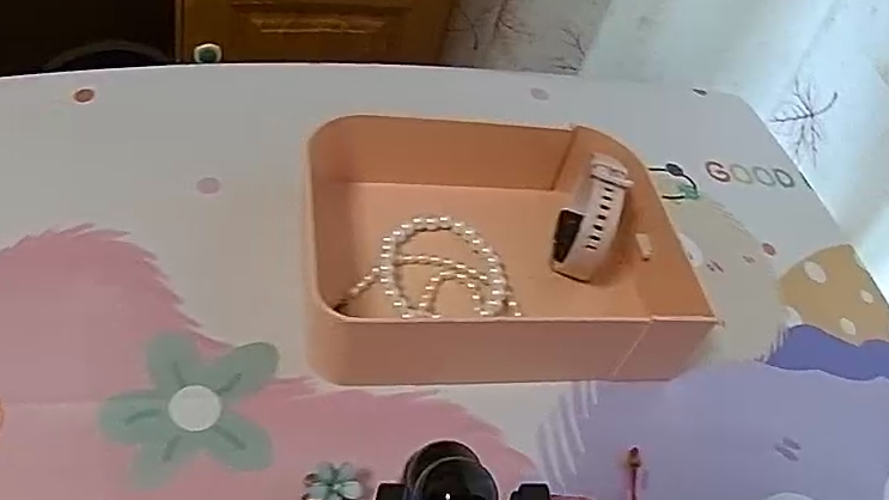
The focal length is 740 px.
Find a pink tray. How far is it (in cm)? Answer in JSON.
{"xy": [333, 339], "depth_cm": 28.5}
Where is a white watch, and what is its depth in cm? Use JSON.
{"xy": [592, 219], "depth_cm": 33.8}
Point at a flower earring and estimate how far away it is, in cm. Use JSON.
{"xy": [333, 488], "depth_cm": 27.2}
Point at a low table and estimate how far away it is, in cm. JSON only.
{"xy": [10, 183], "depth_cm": 33.2}
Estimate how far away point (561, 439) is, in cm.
31.8
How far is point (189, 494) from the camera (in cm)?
26.4
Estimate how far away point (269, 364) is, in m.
0.307
